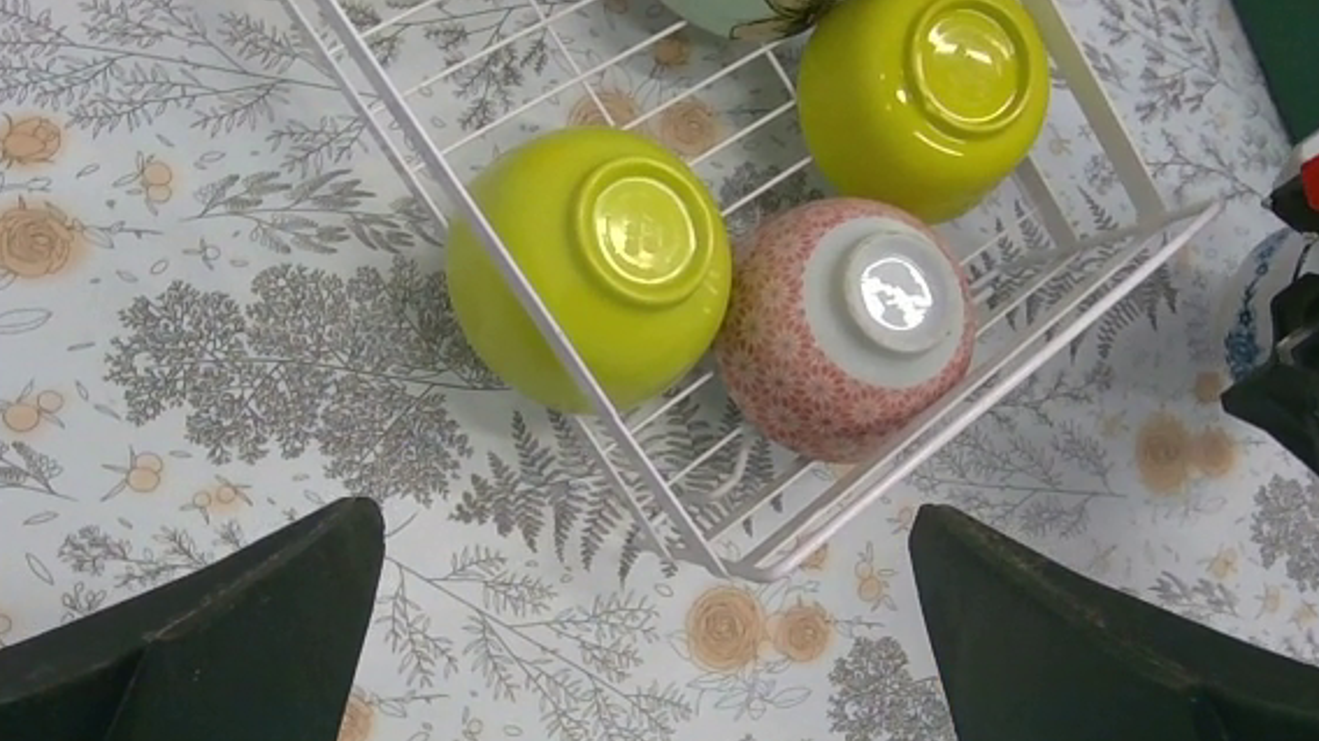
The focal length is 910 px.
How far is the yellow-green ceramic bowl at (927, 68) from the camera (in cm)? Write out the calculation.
Real size ≈ 10.5 cm
Edges: (806, 50), (1042, 126)
Size in the image = √((1042 − 806)² + (126 − 50)²) = 248 px
Depth = focal length × real size ÷ size in the image = 910 × 10.5 ÷ 248 = 38.5 cm
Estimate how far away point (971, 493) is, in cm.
47.7
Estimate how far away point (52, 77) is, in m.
0.349
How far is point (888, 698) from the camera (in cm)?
45.1
